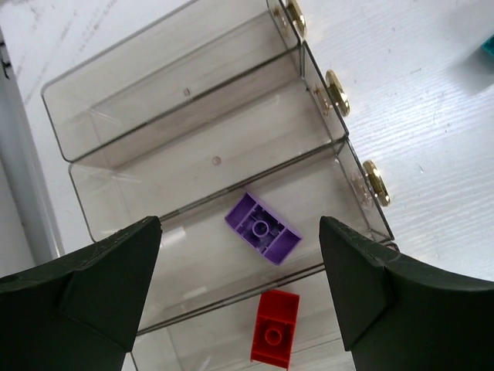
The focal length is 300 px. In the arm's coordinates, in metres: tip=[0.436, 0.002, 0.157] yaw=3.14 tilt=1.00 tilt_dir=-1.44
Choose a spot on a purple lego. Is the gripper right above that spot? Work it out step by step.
Purple lego: pixel (251, 218)
Where the gripper would land: (268, 221)
Gap right in the image ≈ -0.016 m
Gap up in the image ≈ 0.003 m
Image right, in the arm's axes = (cos(yaw), sin(yaw)) = (cos(3.14), sin(3.14)) = (-1.000, 0.002)
Image up, in the arm's axes = (-sin(yaw), cos(yaw)) = (-0.002, -1.000)
Move = gap right × image right + gap up × image up = -0.016 × (-1.000, 0.002) + 0.003 × (-0.002, -1.000) = (0.016, -0.003) m
New position = tip + move = (0.436, 0.002) + (0.016, -0.003) = (0.452, -0.001) m
Distance to move = √(0.016² + (-0.003)²) = 0.016 m
Lined up (within 0.02 m)? 0.016 < 0.02, so yes
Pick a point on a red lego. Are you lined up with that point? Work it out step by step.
Red lego: pixel (279, 305)
Where the gripper would land: (268, 221)
Gap right in the image ≈ 0.006 m
Gap up in the image ≈ -0.069 m
Image right, in the arm's axes = (cos(yaw), sin(yaw)) = (cos(3.14), sin(3.14)) = (-1.000, 0.002)
Image up, in the arm's axes = (-sin(yaw), cos(yaw)) = (-0.002, -1.000)
Move = gap right × image right + gap up × image up = 0.006 × (-1.000, 0.002) + (-0.069) × (-0.002, -1.000) = (-0.006, 0.069) m
New position = tip + move = (0.436, 0.002) + (-0.006, 0.069) = (0.430, 0.071) m
Distance to move = √((-0.006)² + 0.069²) = 0.069 m
Lined up (within 0.02 m)? 0.069 ≥ 0.02, so no
